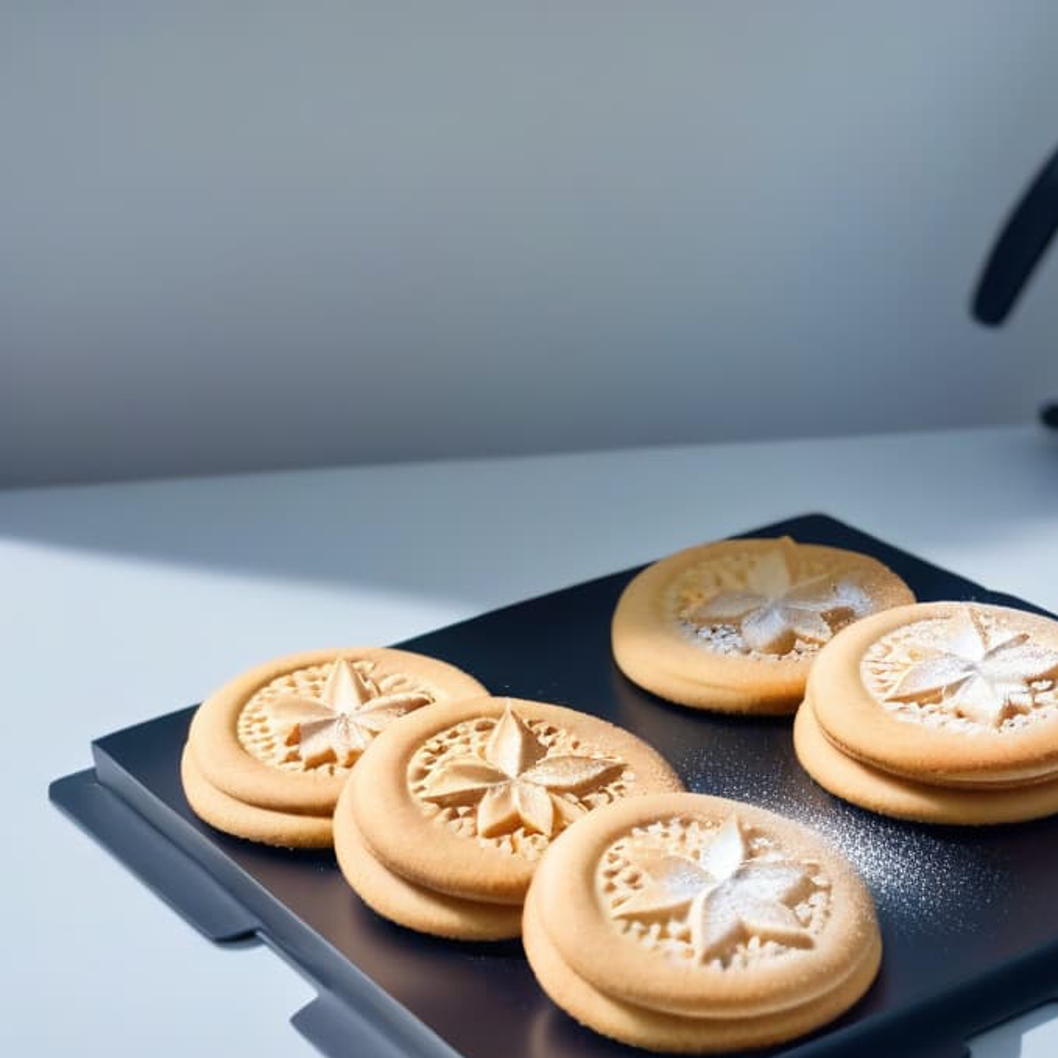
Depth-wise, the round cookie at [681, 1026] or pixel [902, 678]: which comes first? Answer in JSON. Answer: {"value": "round cookie at [681, 1026]"}
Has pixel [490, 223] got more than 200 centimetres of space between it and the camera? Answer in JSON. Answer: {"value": false}
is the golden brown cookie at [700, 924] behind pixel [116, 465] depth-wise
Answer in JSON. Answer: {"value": false}
